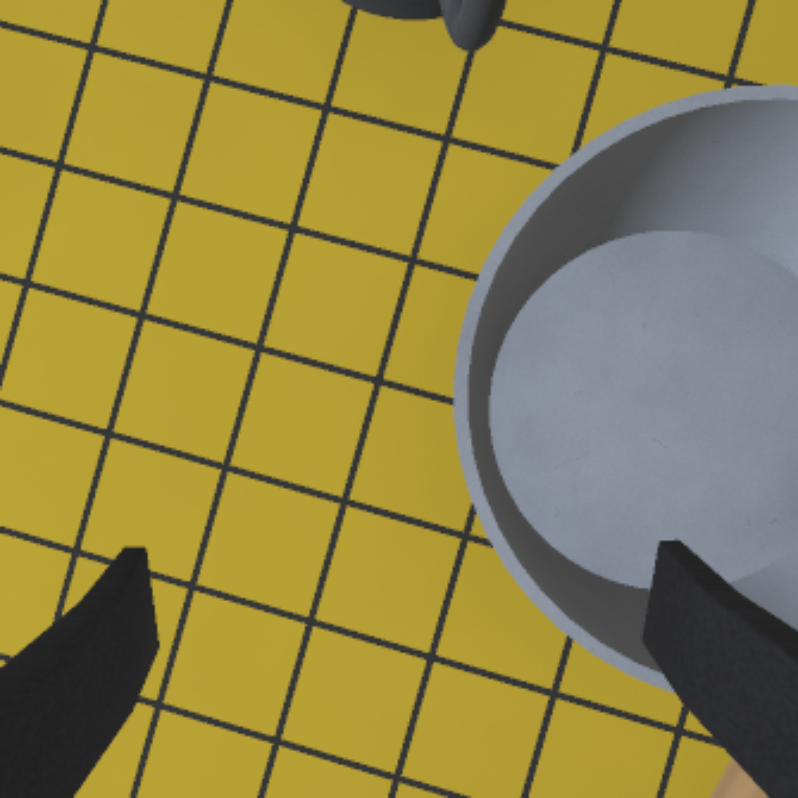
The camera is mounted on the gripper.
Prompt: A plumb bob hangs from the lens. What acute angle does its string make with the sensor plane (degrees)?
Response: 86

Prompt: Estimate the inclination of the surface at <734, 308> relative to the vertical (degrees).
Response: 90

